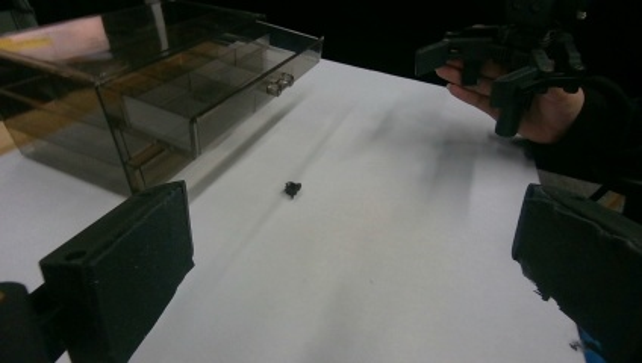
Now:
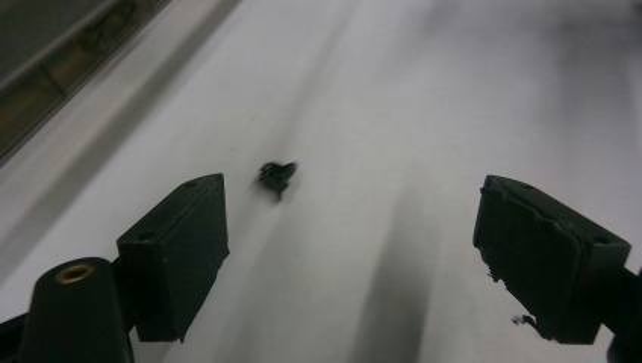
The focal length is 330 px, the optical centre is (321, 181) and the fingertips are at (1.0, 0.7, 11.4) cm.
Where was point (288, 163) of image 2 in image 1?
[297, 183]
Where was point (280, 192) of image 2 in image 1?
[293, 196]
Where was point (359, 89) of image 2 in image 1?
[335, 160]
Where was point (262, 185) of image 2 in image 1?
[285, 191]
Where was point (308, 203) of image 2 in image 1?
[305, 201]
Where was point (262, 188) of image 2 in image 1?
[285, 193]
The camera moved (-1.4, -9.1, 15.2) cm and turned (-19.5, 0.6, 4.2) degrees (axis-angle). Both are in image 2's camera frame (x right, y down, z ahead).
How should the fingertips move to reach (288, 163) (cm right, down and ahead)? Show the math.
In image 1: (297, 183)
Lens distortion: small
Corrected for the turn = (297, 183) rotated by (19.5, -0.6, -4.2) degrees = (288, 69)
Disparity in y = 69 − 163 = -94 px
Pixels from centre = 69 − 181 = -112 px
Depth = (focal length × move down − pixels from centre × move ahead) ÷ disparity = (330 × (-9.1) − (-112) × 15.2) ÷ (-94) = (-3003 − (-1702.4)) ÷ (-94) = -1300.6 ÷ (-94) = 13.8 cm
Right of the camera = (x − centre x) × depth ÷ focal length = (288 − 321) × 13.8 ÷ 330 = -1.4 cm
Down from the camera = (y − centre y) × depth ÷ focal length = (163 − 181) × 13.8 ÷ 330 = -0.8 cm
Offset = (right, down, depth) − fingertips = (-1.4, -0.8, 13.8) − (1.0, 0.7, 11.4) = (-2.4, -1.5, 2.4) cm
Between the fingers? no
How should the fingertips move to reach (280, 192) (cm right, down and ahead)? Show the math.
In image 1: (293, 196)
Lens distortion: small
Corrected for the turn = (293, 196) rotated by (19.5, -0.6, -4.2) degrees = (285, 83)
Disparity in y = 83 − 192 = -109 px
Pixels from centre = 83 − 181 = -98 px
Depth = (focal length × move down − pixels from centre × move ahead) ÷ disparity = (330 × (-9.1) − (-98) × 15.2) ÷ (-109) = (-3003 − (-1489.6)) ÷ (-109) = -1513.4 ÷ (-109) = 13.9 cm
Right of the camera = (x − centre x) × depth ÷ focal length = (280 − 321) × 13.9 ÷ 330 = -1.7 cm
Down from the camera = (y − centre y) × depth ÷ focal length = (192 − 181) × 13.9 ÷ 330 = 0.5 cm
Offset = (right, down, depth) − fingertips = (-1.7, 0.5, 13.9) − (1.0, 0.7, 11.4) = (-2.7, -0.2, 2.5) cm
Between the fingers? no
